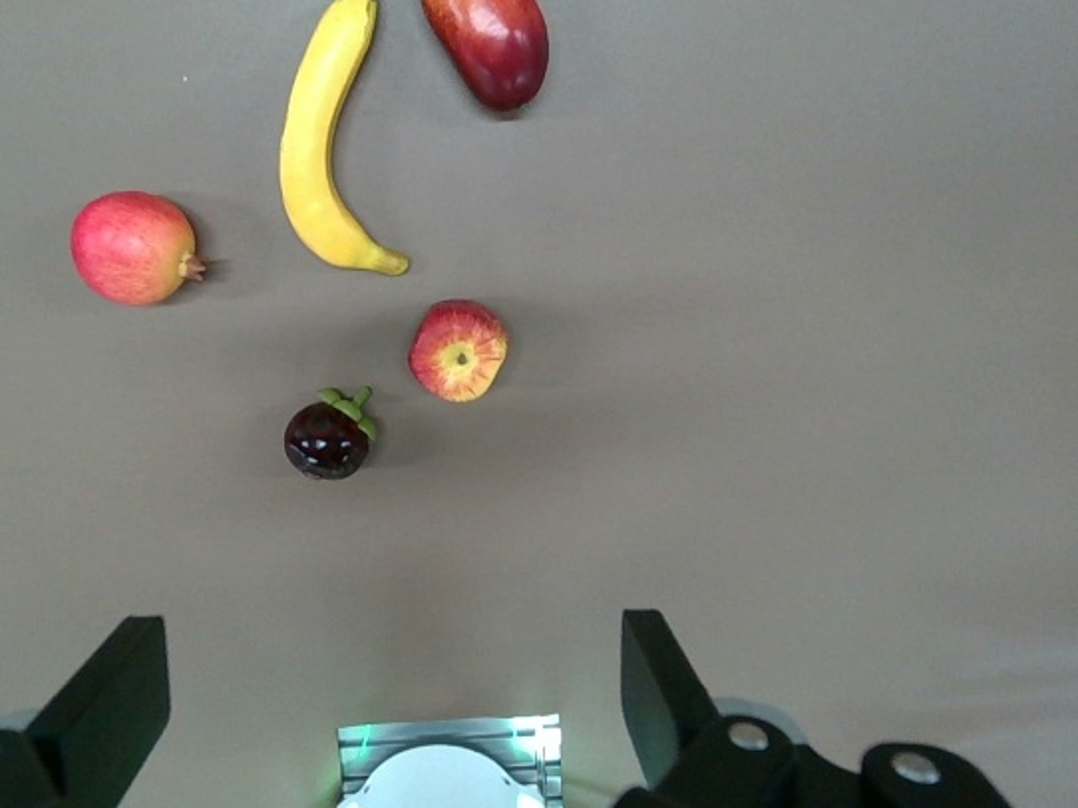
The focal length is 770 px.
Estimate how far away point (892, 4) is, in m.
0.516
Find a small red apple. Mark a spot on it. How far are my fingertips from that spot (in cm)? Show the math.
Where the fingertips would meet: pixel (399, 630), depth: about 16.4 cm
Small red apple: pixel (462, 339), depth: about 51.8 cm
Ahead = object depth - fingertip depth = 51.8 - 16.4 = 35.4 cm
Right of the fingertips: about 2.0 cm
Down from the fingertips: about -6.2 cm
Straight-line distance = sqrt(ahead^2 + right^2 + down^2) = sqrt(35.4^2 + 2.0^2 + (-6.2)^2) = 36.0 cm
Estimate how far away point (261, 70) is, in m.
0.528
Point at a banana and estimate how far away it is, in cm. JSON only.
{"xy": [329, 229], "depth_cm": 52.9}
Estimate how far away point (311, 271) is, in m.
0.567
